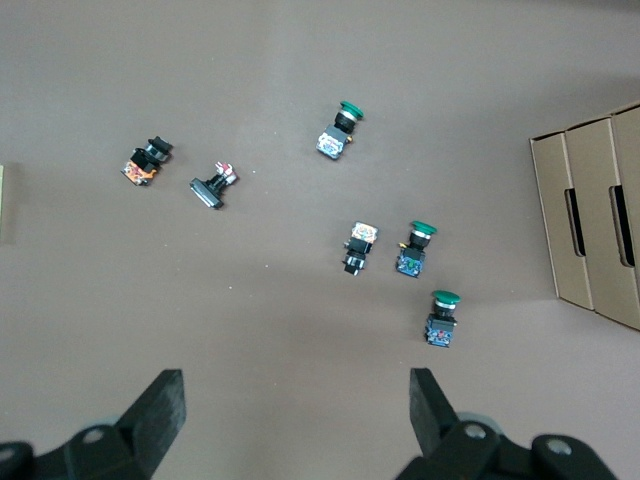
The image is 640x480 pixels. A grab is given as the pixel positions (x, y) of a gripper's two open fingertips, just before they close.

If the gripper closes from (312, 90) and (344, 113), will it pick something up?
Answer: No

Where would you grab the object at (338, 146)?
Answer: [[324, 122], [357, 143]]

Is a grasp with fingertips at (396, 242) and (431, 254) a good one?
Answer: Yes

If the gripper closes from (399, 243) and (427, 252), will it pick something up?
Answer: Yes

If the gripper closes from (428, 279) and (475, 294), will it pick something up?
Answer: No

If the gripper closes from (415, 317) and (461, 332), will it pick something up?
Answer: Yes

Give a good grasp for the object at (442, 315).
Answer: [[421, 313], [459, 321]]

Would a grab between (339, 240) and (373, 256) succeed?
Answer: Yes

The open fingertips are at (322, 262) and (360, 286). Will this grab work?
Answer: No

